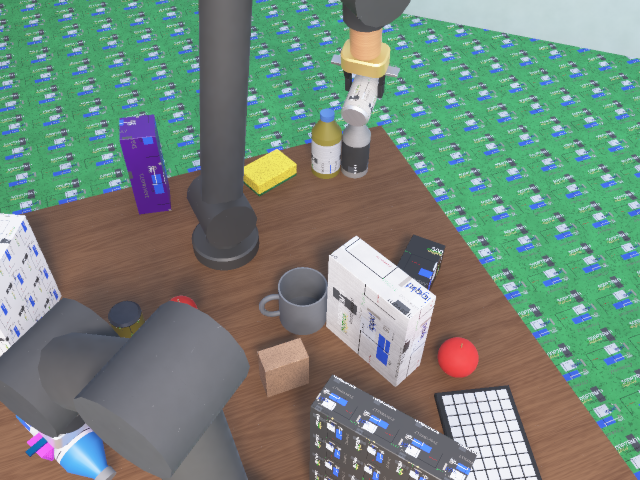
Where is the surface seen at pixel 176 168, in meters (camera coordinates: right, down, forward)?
(-0.600, -0.299, 2.784)

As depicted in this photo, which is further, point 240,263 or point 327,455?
point 240,263

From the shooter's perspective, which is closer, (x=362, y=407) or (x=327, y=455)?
(x=362, y=407)

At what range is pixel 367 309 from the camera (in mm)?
1074

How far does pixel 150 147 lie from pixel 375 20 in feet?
1.700

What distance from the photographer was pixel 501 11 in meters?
3.455

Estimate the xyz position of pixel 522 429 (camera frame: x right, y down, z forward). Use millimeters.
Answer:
(329, 308, 1083)

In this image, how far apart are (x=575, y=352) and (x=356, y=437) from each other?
1630 millimetres

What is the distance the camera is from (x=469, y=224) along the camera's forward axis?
102.21 inches

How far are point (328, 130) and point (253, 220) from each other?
284mm

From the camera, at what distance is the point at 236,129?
1106mm

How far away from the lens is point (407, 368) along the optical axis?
113.3 cm

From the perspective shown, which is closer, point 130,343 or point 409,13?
point 130,343

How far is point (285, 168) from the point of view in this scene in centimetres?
146.3

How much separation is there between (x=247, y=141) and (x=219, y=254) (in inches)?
66.22

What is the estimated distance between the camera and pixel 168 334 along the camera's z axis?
588mm

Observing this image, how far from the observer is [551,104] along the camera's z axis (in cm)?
312.0
